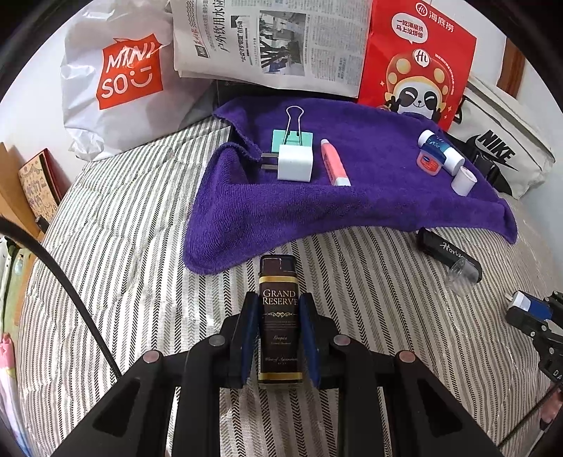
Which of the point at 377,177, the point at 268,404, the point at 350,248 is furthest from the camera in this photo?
the point at 377,177

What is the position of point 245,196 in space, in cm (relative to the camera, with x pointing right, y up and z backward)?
(-2.1, 1.9, -12.6)

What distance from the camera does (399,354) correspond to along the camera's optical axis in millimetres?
62

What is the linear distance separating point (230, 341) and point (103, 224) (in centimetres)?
17.4

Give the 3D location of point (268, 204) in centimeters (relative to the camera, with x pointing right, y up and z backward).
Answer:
(-0.8, 1.4, -12.9)

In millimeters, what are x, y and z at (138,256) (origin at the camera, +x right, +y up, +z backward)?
(-107, -19, -135)

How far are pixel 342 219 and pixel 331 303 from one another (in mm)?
59

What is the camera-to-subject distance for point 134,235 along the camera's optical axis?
0.483 ft

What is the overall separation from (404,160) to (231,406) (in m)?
0.302

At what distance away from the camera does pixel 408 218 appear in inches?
5.87

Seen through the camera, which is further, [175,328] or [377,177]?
[377,177]

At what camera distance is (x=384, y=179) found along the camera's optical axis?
202 millimetres

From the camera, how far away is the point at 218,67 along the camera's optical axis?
0.162 meters

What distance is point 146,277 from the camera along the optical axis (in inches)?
4.97

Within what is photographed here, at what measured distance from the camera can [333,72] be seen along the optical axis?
243mm

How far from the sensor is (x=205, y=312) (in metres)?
0.115

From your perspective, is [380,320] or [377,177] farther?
[377,177]

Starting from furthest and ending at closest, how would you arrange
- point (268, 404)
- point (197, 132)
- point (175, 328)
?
point (197, 132), point (175, 328), point (268, 404)

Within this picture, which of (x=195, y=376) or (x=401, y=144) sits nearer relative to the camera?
(x=195, y=376)

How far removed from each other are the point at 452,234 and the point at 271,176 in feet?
0.613

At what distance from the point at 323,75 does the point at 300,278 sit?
272mm

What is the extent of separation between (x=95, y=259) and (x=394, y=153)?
345 mm

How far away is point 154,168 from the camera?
206 mm
